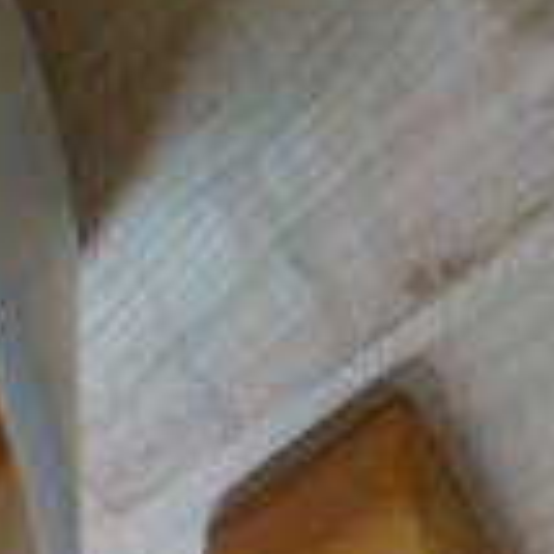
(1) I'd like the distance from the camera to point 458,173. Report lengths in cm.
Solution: About 9.7 cm.
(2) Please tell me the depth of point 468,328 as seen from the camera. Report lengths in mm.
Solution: About 110 mm.
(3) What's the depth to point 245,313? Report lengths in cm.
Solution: About 10.8 cm.
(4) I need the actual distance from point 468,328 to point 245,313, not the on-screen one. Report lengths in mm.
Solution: About 38 mm.
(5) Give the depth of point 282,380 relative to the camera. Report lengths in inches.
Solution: About 4.5 in.
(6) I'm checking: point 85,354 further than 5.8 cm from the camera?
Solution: Yes.
